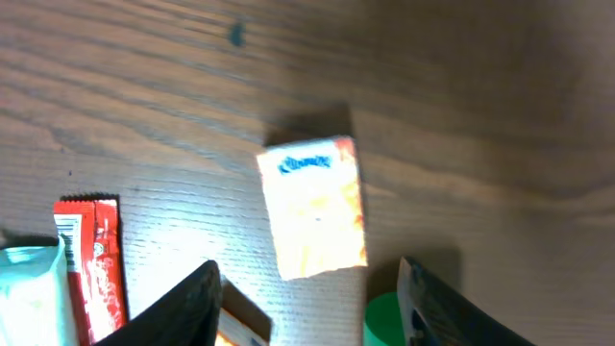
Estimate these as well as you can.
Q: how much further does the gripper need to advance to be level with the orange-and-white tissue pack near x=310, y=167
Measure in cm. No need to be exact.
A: 8
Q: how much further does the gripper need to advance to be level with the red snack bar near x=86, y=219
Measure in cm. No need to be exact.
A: 8
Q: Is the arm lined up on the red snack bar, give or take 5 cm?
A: no
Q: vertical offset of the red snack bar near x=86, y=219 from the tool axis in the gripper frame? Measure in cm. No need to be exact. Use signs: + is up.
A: -3
